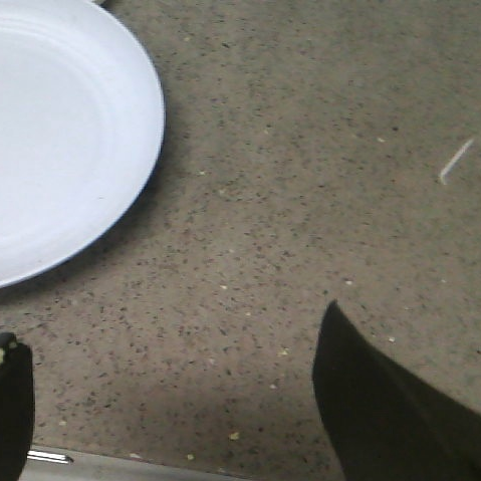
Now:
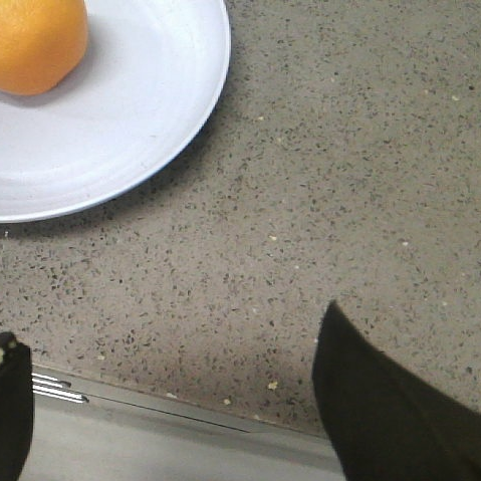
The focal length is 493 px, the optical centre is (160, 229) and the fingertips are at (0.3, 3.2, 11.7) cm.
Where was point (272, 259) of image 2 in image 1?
[224, 308]
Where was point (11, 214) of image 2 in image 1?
out of view
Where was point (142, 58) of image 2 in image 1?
[85, 125]
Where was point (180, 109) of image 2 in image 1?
[124, 170]
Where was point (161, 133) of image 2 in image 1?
[108, 194]
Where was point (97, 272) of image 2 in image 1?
[54, 336]
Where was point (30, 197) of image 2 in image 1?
out of view
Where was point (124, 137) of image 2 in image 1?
[74, 201]
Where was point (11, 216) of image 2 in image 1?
out of view
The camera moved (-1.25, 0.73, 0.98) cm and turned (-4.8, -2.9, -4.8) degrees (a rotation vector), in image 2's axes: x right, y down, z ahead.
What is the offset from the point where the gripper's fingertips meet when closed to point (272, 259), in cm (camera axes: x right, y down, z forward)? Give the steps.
Match in image 1: (224, 308)
Lens distortion: small
Corrected for the turn = (224, 308) rotated by (4.8, 2.9, 4.8) degrees = (244, 273)
Disparity in x = 244 - 272 = -28 px
Pixels from centre = 244 - 160 = 84 px
Depth = (focal length * move right - pixels from centre * move ahead) / disparity = (493 * (-1.25) - 84 * 0.98) / (-28) = (-616.25 - 82.32) / (-28) = -698.57 / (-28) = 24.9 cm
Right of the camera = (x - centre x) * depth / focal length = (272 - 160) * 24.9 / 493 = 5.7 cm
Down from the camera = (y - centre y) * depth / focal length = (259 - 229) * 24.9 / 493 = 1.5 cm
From the fingertips = (right, down, depth) - fingertips = (5.7, 1.5, 24.9) - (0.3, 3.2, 11.7) = (5.4, -1.7, 13.2) cm
Between the fingers? no
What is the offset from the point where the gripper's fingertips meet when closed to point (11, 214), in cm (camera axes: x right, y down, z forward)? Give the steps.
Match in image 1: out of view, so can't triangulate
Estimated depth ~ 22.4 cm
Right of the camera = (x - centre x) * depth / focal length = (11 - 160) * 22.4 / 493 = -6.8 cm
Down from the camera = (y - centre y) * depth / focal length = (214 - 229) * 22.4 / 493 = -0.7 cm
From the fingertips = (right, down, depth) - fingertips = (-6.8, -0.7, 22.4) - (0.3, 3.2, 11.7) = (-7.1, -3.9, 10.7) cm
Between the fingers? no
